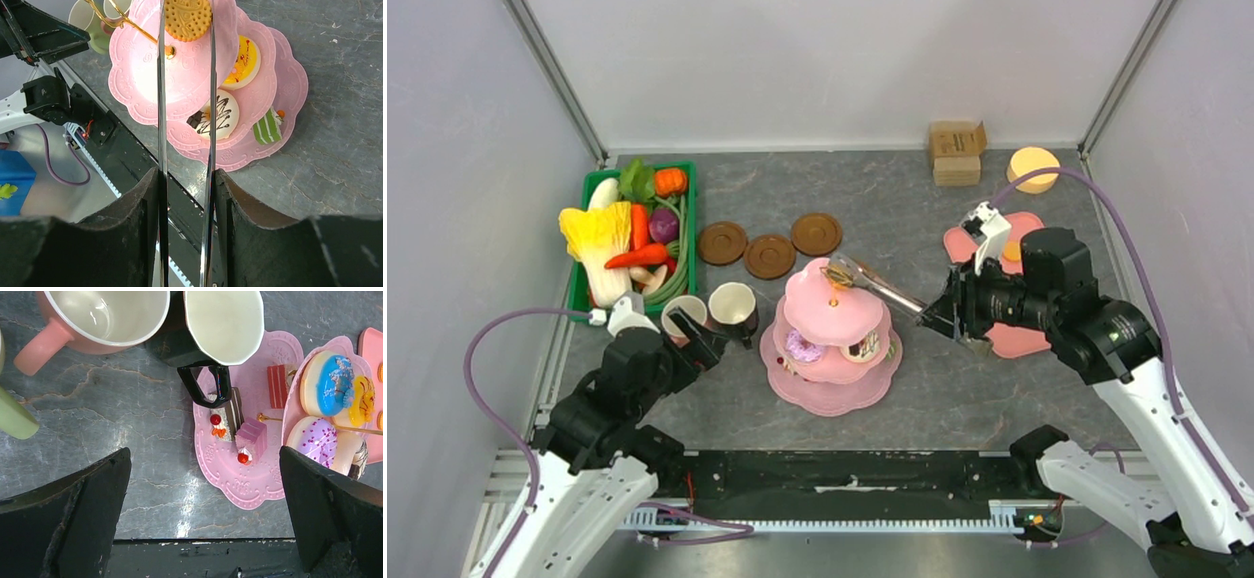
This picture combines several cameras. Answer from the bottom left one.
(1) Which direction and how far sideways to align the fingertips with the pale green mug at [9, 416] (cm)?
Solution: Left 11.3 centimetres
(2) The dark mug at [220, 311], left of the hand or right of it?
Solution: Right
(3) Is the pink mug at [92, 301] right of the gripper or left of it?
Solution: Left
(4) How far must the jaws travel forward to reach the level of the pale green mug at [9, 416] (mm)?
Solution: 17 millimetres
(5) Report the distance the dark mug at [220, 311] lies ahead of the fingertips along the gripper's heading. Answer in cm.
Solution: 16.4 centimetres
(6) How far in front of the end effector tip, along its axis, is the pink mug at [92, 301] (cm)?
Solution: 16.2 centimetres
